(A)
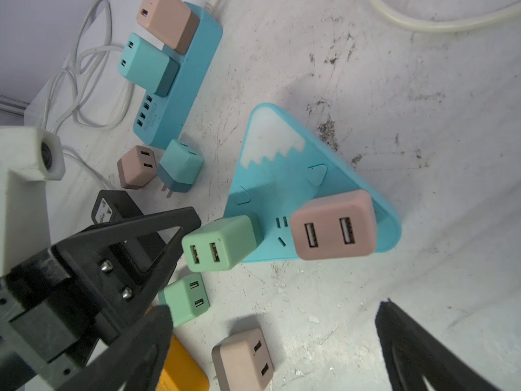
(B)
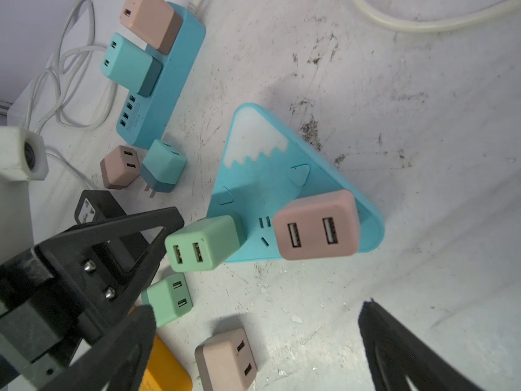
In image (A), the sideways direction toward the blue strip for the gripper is left.
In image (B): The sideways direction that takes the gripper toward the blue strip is left.
